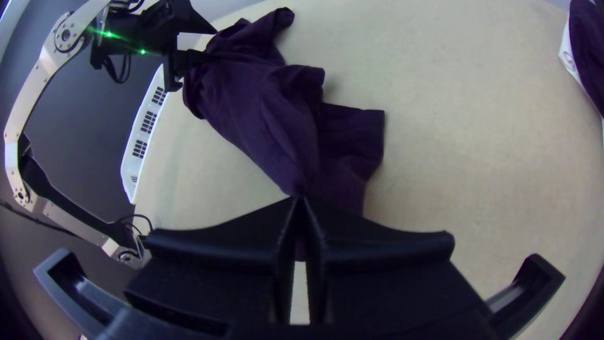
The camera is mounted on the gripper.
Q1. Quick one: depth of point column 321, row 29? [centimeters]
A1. Around 31.9 centimeters.

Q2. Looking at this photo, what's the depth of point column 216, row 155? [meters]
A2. Around 0.355 meters.

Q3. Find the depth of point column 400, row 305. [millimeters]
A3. That's 28 millimeters.

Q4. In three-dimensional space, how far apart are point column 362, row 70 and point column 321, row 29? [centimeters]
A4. Around 11.9 centimeters.

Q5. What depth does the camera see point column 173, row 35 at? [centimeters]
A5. About 22.5 centimeters.

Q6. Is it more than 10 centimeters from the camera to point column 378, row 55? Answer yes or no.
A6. yes

